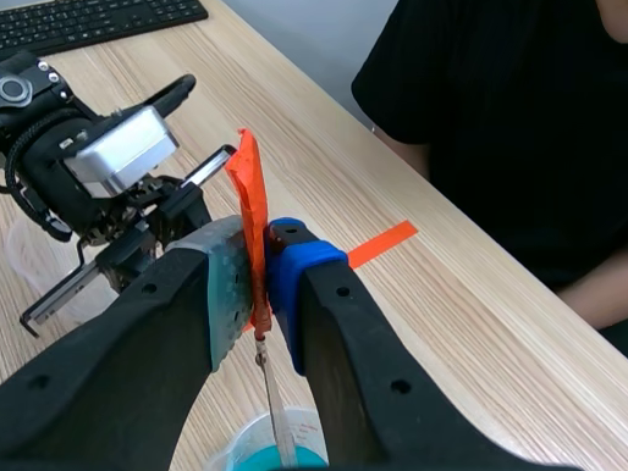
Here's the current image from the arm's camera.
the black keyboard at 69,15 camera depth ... 70.4 cm
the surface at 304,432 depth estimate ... 33.4 cm
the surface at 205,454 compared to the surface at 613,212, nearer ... the surface at 205,454
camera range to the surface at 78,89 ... 62.5 cm
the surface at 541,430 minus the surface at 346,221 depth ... -12.1 cm
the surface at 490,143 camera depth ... 56.5 cm
